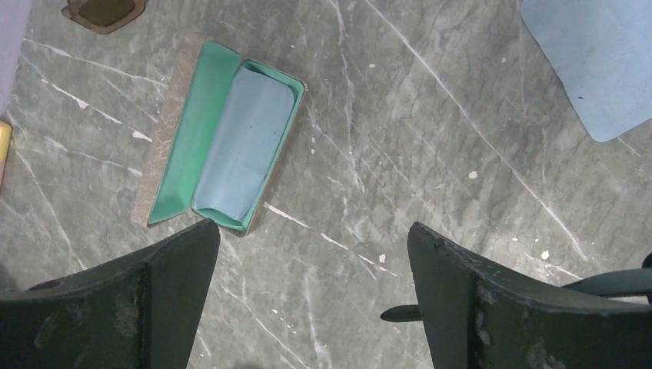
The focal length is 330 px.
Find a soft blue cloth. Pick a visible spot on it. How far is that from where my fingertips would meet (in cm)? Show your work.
Where the fingertips would meet: pixel (311, 225), depth ≈ 14.9 cm
Soft blue cloth: pixel (259, 105), depth ≈ 31.1 cm
Ahead = object depth - fingertip depth = 31.1 - 14.9 = 16.2 cm
Right of the fingertips ≈ -5.6 cm
Down from the fingertips ≈ -9.3 cm
Straight-line distance = √(ahead² + right² + down²) = √(16.2² + (-5.6)² + (-9.3)²) = 19.5 cm
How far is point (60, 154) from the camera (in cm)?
37.3
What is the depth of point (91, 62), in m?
0.35
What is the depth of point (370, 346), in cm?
33.6
